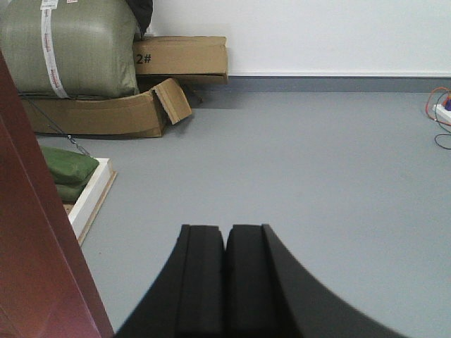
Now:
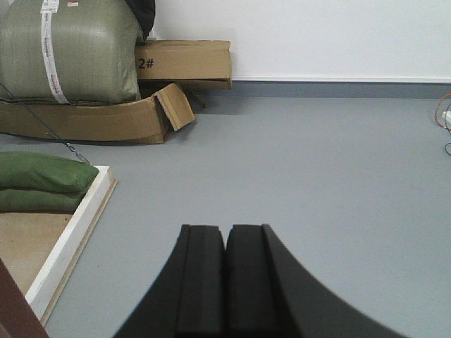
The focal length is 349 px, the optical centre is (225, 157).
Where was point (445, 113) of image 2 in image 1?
[435, 105]
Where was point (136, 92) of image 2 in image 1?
[134, 87]
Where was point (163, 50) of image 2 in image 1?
[160, 46]
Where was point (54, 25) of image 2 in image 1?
[54, 21]
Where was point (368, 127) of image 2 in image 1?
[360, 120]
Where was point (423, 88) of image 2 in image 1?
[415, 82]
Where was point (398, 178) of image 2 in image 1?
[389, 168]
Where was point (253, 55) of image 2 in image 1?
[248, 50]
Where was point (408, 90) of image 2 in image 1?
[400, 84]
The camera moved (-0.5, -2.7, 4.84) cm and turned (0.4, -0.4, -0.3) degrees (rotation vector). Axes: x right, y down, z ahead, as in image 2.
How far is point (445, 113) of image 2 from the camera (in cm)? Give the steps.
Match in image 1: (435, 105)
Lens distortion: small
Without the rotation = (435, 105) rotated by (-0.4, 0.4, 0.3) degrees = (438, 108)
Parallax in x = 438 - 445 = -7 px, too small to triangulate
Depth by eye ~ 197.7 cm
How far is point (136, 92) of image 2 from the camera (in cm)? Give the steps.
Match in image 1: (134, 87)
Lens distortion: small
Without the rotation = (134, 87) rotated by (-0.4, 0.4, 0.3) degrees = (137, 89)
Parallax in y = 89 - 92 = -3 px, too small to triangulate
Depth by eye ~ 166.8 cm
